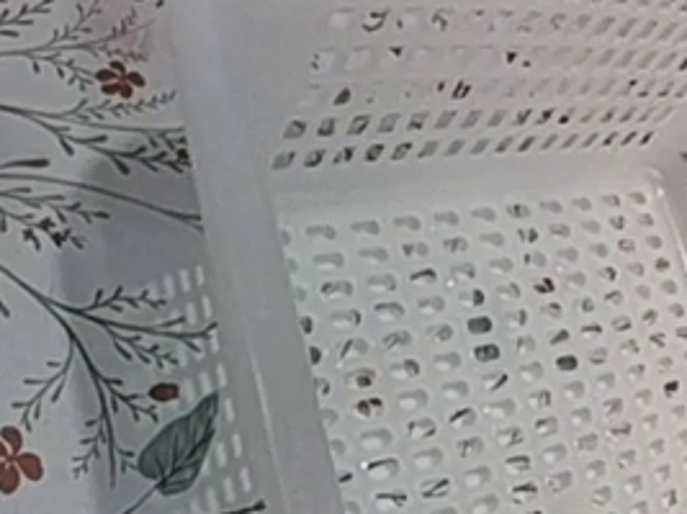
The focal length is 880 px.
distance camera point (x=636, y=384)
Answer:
I'd estimate 31.1 centimetres.
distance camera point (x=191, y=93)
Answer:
I'd estimate 16.4 centimetres.
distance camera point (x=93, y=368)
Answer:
I'd estimate 23.9 centimetres.
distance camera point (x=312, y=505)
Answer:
I'd estimate 14.4 centimetres.
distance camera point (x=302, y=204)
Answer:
I'd estimate 28.4 centimetres.
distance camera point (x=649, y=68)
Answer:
I'd estimate 29.1 centimetres.
